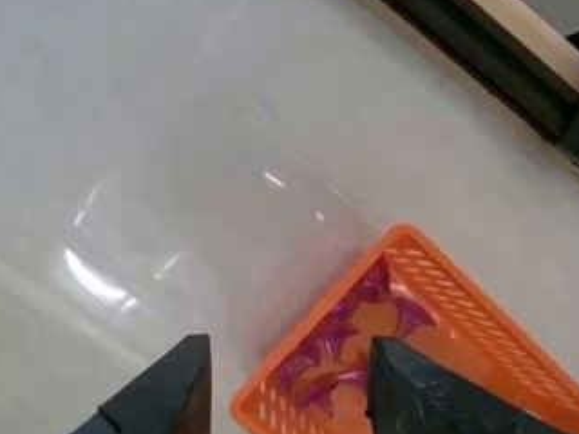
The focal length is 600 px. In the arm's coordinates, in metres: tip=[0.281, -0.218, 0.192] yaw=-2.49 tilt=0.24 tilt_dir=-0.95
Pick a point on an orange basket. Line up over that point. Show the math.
Orange basket: pixel (297, 405)
Where the gripper would land: (265, 261)
Error right in the picture ≈ 0.017 m
Error up in the picture ≈ -0.076 m
Picture right, in the arm's axes = (cos(yaw), sin(yaw)) = (cos(-2.49), sin(-2.49)) = (-0.795, -0.606)
Picture up, in the arm's axes = (-sin(yaw), cos(yaw)) = (0.606, -0.795)
Move = error right × picture right + error up × picture up = 0.017 × (-0.795, -0.606) + (-0.076) × (0.606, -0.795) = (-0.060, 0.050) m
New position = tip + move = (0.281, -0.218) + (-0.060, 0.050) = (0.221, -0.168) m
Distance to move = √((-0.060)² + 0.050²) = 0.078 m
Already lined up (within 0.02 m)? 0.078 ≥ 0.02, so no
